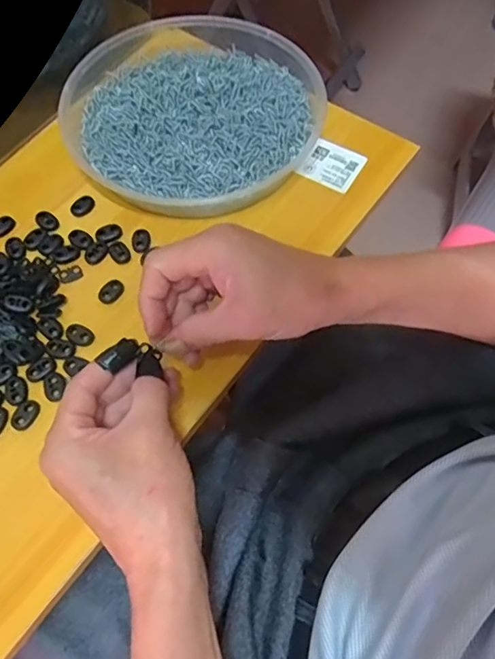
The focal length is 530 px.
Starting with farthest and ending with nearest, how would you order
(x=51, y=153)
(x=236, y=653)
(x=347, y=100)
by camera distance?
(x=347, y=100), (x=51, y=153), (x=236, y=653)

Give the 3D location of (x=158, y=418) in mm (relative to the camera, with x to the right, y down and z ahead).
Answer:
(-51, 51, 300)

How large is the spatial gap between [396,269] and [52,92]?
358 mm

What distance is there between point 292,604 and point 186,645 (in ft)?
0.327

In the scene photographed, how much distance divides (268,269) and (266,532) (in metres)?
0.187

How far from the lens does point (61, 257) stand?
0.428 m

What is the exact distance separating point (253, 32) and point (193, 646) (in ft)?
1.656

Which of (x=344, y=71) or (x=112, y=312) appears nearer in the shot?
(x=112, y=312)

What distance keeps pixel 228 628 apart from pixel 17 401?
207 millimetres

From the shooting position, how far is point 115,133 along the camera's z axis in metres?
0.460

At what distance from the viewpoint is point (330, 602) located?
0.978ft

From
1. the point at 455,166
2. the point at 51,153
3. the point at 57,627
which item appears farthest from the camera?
the point at 455,166

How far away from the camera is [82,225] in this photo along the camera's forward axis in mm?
441

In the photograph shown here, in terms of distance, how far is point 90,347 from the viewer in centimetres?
39.5

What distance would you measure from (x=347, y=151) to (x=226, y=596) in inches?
14.91

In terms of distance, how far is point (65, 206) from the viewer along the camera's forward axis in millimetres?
450

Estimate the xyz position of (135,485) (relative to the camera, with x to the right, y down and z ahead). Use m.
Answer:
(-0.059, 0.082, 0.277)

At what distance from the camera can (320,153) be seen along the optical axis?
48.3cm

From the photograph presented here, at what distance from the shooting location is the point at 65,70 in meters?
0.478

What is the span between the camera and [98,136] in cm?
45.7

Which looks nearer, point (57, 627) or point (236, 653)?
point (236, 653)

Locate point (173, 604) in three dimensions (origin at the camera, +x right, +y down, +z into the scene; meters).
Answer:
(-0.037, 0.136, 0.260)

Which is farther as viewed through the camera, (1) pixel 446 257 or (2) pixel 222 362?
(2) pixel 222 362
